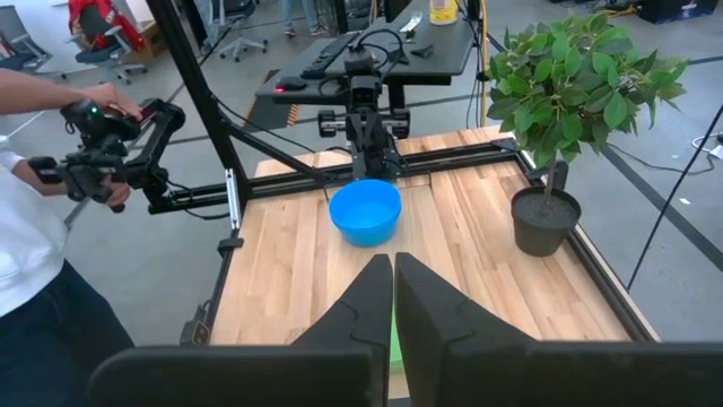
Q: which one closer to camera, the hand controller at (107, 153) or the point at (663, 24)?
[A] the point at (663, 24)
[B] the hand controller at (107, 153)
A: B
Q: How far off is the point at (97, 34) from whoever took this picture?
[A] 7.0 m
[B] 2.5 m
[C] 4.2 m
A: C
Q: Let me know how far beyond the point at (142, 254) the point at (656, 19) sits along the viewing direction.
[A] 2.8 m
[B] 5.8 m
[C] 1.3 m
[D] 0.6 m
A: C
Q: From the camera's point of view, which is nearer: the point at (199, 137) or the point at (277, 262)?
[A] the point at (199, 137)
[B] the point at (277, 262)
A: B
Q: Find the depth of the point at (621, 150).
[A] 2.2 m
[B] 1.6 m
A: A
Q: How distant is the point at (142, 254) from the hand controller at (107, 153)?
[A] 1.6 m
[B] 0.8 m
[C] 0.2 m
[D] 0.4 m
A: A
